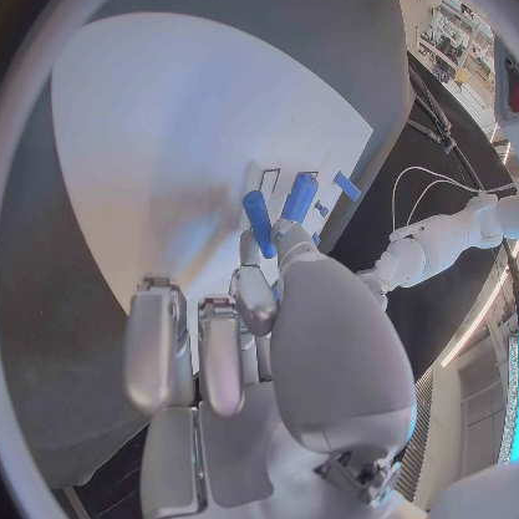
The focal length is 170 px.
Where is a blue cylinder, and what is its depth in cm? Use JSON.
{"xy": [304, 188], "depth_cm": 14.0}
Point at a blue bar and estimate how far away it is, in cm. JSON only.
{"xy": [346, 184], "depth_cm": 22.2}
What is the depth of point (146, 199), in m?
0.066
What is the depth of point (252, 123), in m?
0.089
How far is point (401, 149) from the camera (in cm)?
49.5
